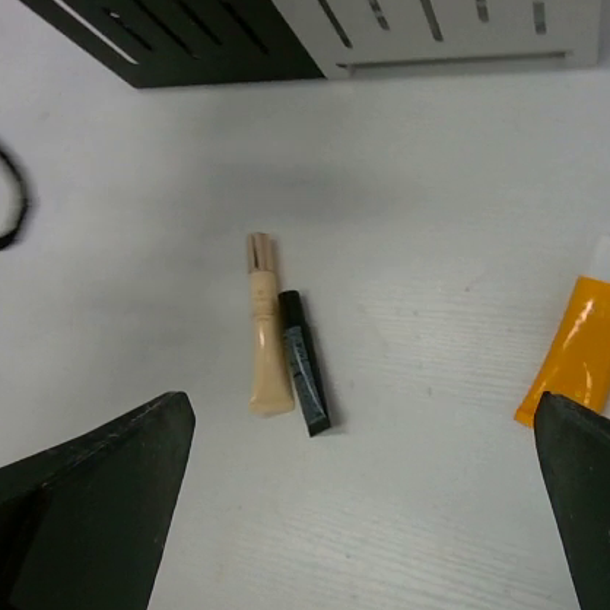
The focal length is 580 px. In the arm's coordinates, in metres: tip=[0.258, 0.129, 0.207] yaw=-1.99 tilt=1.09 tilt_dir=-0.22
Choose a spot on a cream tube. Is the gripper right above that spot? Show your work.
Cream tube: at (272, 393)
Where the gripper would land: (489, 424)
Gap right in the image ≈ -0.140 m
Gap up in the image ≈ 0.022 m
Image right, in the arm's axes = (cos(yaw), sin(yaw)) = (cos(-1.99), sin(-1.99)) = (-0.407, -0.913)
Image up, in the arm's axes = (-sin(yaw), cos(yaw)) = (0.913, -0.407)
Move = gap right * image right + gap up * image up = -0.140 * (-0.407, -0.913) + 0.022 * (0.913, -0.407) = (0.077, 0.119) m
New position = tip + move = (0.258, 0.129) + (0.077, 0.119) = (0.335, 0.248) m
Length of the move = sqrt(0.077^2 + 0.119^2) = 0.142 m
Lined up (within 0.02 m)? 0.142 >= 0.02, so no
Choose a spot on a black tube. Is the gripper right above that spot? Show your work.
Black tube: at (298, 342)
Where the gripper would land: (489, 424)
Gap right in the image ≈ -0.118 m
Gap up in the image ≈ 0.054 m
Image right, in the arm's axes = (cos(yaw), sin(yaw)) = (cos(-1.99), sin(-1.99)) = (-0.407, -0.913)
Image up, in the arm's axes = (-sin(yaw), cos(yaw)) = (0.913, -0.407)
Move = gap right * image right + gap up * image up = -0.118 * (-0.407, -0.913) + 0.054 * (0.913, -0.407) = (0.097, 0.086) m
New position = tip + move = (0.258, 0.129) + (0.097, 0.086) = (0.355, 0.215) m
Length of the move = sqrt(0.097^2 + 0.086^2) = 0.130 m
Lined up (within 0.02 m)? 0.130 >= 0.02, so no
